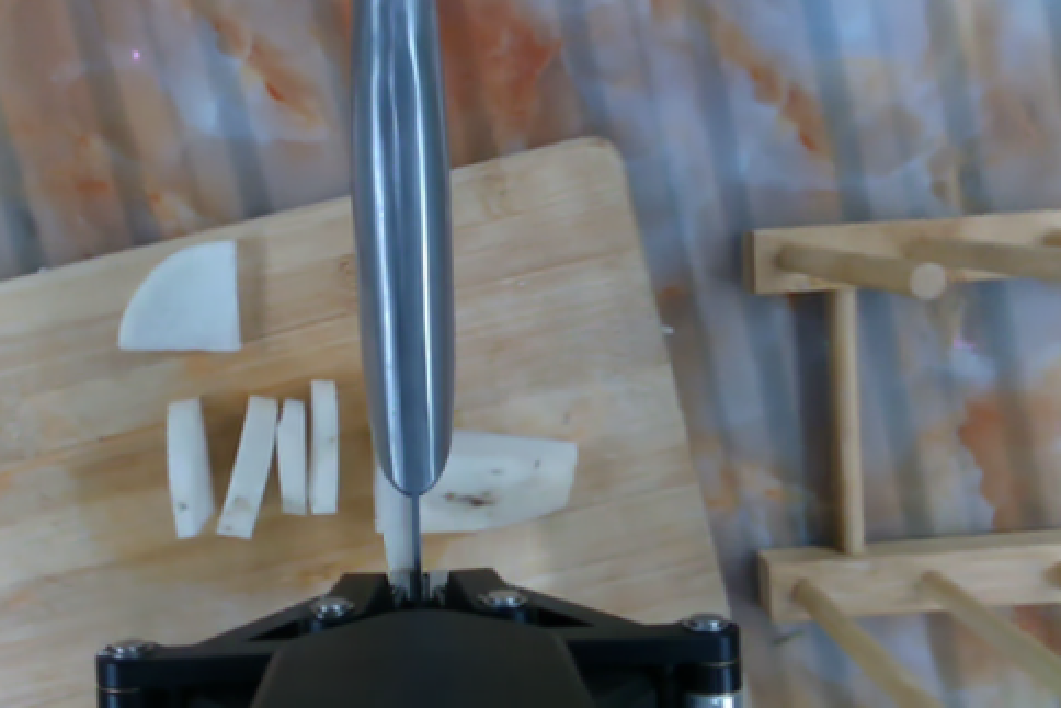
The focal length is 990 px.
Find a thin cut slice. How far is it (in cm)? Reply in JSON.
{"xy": [183, 310], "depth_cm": 32.0}
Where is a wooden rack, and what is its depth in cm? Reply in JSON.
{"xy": [961, 575], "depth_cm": 34.0}
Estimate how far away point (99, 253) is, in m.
0.343
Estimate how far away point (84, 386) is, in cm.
33.0
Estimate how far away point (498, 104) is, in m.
0.338
